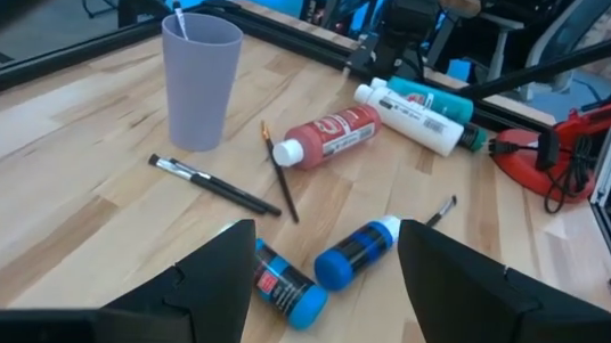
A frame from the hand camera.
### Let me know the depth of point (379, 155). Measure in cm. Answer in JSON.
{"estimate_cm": 50}

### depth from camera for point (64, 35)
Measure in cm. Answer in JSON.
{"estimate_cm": 225}

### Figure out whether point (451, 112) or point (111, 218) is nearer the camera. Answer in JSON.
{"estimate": "point (111, 218)"}

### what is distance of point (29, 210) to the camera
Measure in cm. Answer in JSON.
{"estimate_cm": 30}

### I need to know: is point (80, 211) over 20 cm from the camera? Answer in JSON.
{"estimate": true}

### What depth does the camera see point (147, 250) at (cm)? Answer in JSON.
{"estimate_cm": 30}

